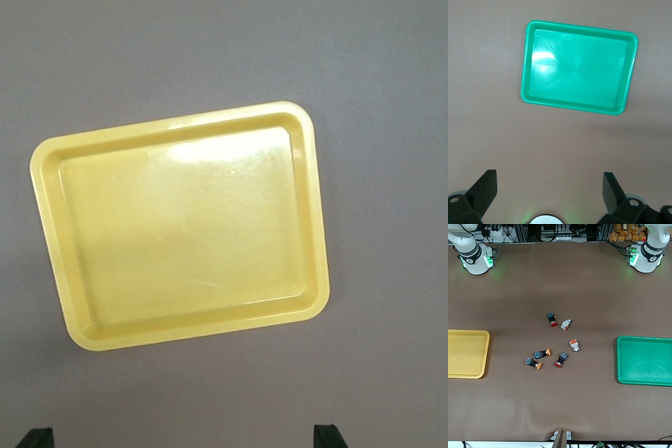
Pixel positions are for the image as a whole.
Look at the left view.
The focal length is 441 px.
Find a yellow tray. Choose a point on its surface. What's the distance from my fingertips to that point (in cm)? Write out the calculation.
Where the fingertips would meet: at (184, 434), depth ≈ 16.4 cm
Yellow tray: at (188, 238), depth ≈ 55.6 cm
Forward = object depth − fingertip depth = 55.6 − 16.4 = 39.2 cm
Right of the fingertips ≈ -2.0 cm
Down from the fingertips ≈ -10.4 cm
Straight-line distance = √(forward² + right² + down²) = √(39.2² + (-2.0)² + (-10.4)²) = 40.6 cm
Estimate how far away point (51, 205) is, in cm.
52.4
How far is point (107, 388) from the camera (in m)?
0.60
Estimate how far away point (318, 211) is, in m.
0.53
